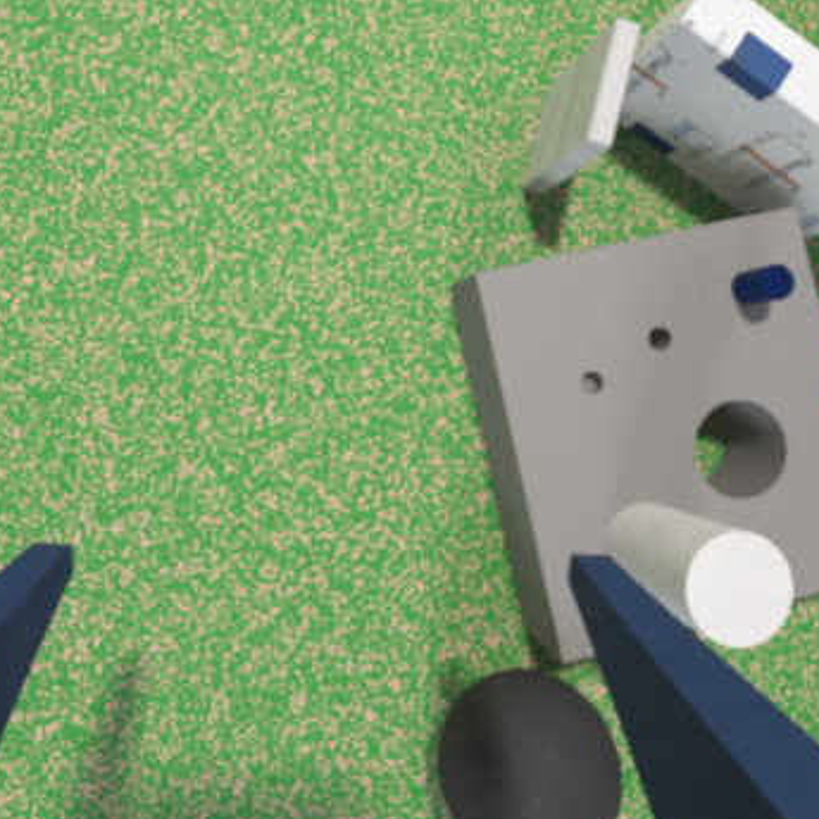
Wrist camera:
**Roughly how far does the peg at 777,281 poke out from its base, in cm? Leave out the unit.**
1.5

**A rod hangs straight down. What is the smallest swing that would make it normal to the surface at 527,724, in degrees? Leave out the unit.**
51

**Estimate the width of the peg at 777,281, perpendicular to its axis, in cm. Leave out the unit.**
1.1

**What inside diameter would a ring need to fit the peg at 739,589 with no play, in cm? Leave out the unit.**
2.9

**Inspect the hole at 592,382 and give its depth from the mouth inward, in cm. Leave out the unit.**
0.6

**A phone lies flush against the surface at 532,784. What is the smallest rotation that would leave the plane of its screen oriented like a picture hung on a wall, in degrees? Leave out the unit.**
67

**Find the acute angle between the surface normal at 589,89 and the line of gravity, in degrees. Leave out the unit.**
89

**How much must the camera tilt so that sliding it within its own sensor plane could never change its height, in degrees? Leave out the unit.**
11

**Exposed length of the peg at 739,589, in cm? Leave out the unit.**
4.8

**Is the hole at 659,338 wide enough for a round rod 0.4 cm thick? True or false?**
true

